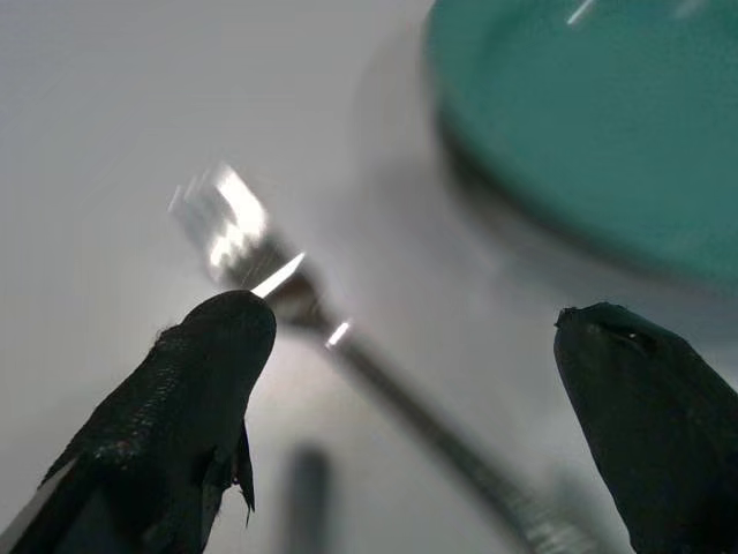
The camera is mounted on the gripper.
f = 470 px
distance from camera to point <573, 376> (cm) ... 9.3
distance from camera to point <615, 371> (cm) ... 8.0
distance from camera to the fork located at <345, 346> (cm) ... 14.9
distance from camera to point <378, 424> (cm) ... 13.8
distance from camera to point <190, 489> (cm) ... 6.4
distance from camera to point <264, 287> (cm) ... 16.0
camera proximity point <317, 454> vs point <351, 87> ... point <317, 454>
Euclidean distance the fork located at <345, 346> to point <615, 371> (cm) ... 8.5
